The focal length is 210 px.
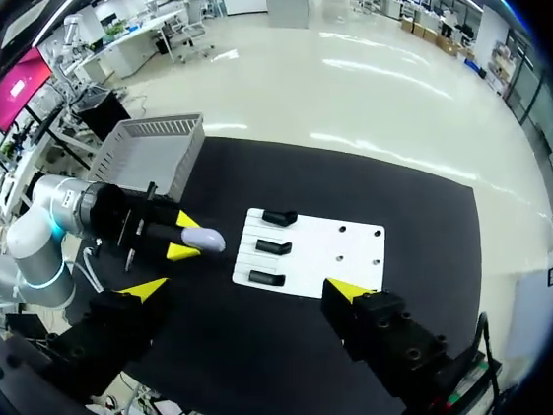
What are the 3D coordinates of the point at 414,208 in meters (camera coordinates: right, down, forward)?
(0.334, 0.002, 0.423)

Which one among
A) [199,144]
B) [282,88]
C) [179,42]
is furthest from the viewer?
[179,42]

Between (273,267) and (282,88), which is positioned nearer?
(273,267)

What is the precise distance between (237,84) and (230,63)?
22.79 inches

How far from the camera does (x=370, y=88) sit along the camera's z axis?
1.768 m

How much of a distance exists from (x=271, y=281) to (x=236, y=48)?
3.135m

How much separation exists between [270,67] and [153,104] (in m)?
1.403

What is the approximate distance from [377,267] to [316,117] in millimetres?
1492

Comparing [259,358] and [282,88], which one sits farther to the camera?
[282,88]

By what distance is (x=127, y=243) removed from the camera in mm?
223

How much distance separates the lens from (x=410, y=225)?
0.407 metres

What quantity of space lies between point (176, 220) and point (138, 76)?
3596 millimetres

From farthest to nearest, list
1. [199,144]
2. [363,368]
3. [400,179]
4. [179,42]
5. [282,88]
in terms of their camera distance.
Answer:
[179,42] → [282,88] → [199,144] → [400,179] → [363,368]

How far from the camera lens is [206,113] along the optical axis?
5.567ft

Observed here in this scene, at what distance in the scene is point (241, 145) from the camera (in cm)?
51.1

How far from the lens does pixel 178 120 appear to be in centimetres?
48.7

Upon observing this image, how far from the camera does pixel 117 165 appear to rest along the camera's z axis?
51.3 cm

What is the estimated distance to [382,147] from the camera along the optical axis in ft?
4.677

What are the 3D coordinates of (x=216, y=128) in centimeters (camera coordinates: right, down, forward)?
(-48.9, -66.2, 160.3)

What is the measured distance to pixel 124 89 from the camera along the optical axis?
6.751 feet

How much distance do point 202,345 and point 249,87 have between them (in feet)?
6.916

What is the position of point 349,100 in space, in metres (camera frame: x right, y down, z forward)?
(0.703, -0.995, 1.683)
